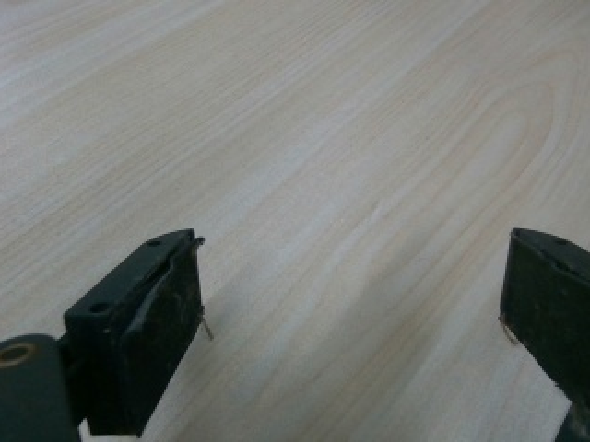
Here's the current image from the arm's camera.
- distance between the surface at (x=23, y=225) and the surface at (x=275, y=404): 0.093 metres
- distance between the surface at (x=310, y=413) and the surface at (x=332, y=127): 0.099 metres
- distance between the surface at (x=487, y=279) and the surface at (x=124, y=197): 0.123 metres
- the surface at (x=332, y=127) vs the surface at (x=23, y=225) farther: the surface at (x=332, y=127)
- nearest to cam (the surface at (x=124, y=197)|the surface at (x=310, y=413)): the surface at (x=310, y=413)
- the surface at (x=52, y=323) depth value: 0.116 metres
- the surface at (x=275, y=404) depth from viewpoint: 0.110 metres
